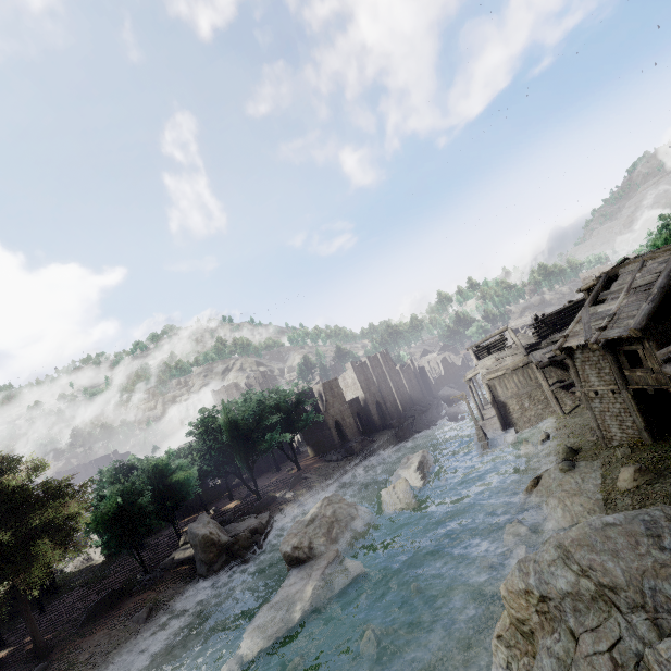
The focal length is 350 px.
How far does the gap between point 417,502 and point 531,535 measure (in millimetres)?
12267

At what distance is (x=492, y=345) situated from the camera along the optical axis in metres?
41.2

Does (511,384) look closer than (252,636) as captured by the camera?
No

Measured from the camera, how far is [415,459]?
3451 cm

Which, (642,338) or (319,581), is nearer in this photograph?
(642,338)

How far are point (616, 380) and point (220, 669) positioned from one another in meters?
23.7

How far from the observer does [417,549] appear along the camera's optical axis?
21.3m

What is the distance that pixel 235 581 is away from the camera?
2463cm

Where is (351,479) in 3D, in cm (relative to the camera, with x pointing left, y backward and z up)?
(-190, -4015, -1679)

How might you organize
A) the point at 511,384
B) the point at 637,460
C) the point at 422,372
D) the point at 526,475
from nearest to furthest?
the point at 637,460
the point at 526,475
the point at 511,384
the point at 422,372

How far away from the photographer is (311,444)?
2097 inches

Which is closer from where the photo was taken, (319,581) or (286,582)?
(319,581)

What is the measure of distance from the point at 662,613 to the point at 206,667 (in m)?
19.7

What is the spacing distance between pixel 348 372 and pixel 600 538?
5115cm

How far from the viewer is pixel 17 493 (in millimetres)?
22174

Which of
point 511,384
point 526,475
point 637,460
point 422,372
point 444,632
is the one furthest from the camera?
point 422,372

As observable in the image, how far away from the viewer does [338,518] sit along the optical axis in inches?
1005

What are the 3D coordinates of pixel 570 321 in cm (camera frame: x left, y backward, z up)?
(-2642, -3901, 145)

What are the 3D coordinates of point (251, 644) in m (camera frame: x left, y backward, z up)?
(4.00, -16.49, -14.83)

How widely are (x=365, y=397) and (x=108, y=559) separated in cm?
3935

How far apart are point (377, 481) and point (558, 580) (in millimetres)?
29333

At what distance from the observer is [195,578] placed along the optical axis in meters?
25.7

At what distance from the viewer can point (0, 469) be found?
23.4 metres
